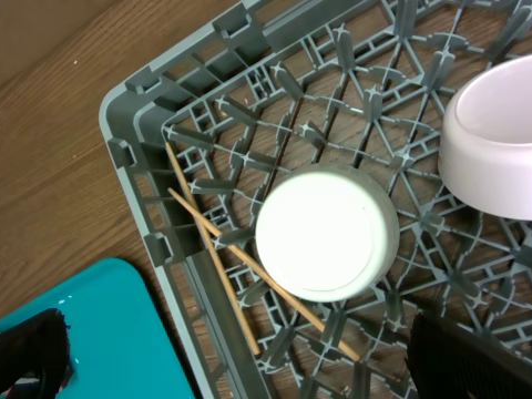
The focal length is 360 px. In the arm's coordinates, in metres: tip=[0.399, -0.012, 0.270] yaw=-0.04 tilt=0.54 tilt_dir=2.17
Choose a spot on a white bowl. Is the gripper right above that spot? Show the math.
White bowl: pixel (518, 142)
Where the gripper would land: (321, 245)
Offset right in the image: about 0.115 m
Offset up in the image: about 0.068 m
Image right, in the arm's axes = (cos(yaw), sin(yaw)) = (cos(-0.04), sin(-0.04)) = (0.999, -0.040)
Image up, in the arm's axes = (-sin(yaw), cos(yaw)) = (0.040, 0.999)
Move = offset right * image right + offset up * image up = 0.115 * (0.999, -0.040) + 0.068 * (0.040, 0.999) = (0.118, 0.063) m
New position = tip + move = (0.399, -0.012) + (0.118, 0.063) = (0.517, 0.051) m
Length of the move = sqrt(0.118^2 + 0.063^2) = 0.134 m
Lined up (within 0.02 m)? 0.134 >= 0.02, so no
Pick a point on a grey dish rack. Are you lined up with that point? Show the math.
Grey dish rack: pixel (310, 81)
Where the gripper would land: (321, 245)
Offset right in the image: about -0.022 m
Offset up in the image: about 0.151 m
Image right, in the arm's axes = (cos(yaw), sin(yaw)) = (cos(-0.04), sin(-0.04)) = (0.999, -0.040)
Image up, in the arm's axes = (-sin(yaw), cos(yaw)) = (0.040, 0.999)
Move = offset right * image right + offset up * image up = -0.022 * (0.999, -0.040) + 0.151 * (0.040, 0.999) = (-0.016, 0.152) m
New position = tip + move = (0.399, -0.012) + (-0.016, 0.152) = (0.383, 0.140) m
Length of the move = sqrt((-0.016)^2 + 0.152^2) = 0.153 m
Lined up (within 0.02 m)? 0.153 >= 0.02, so no
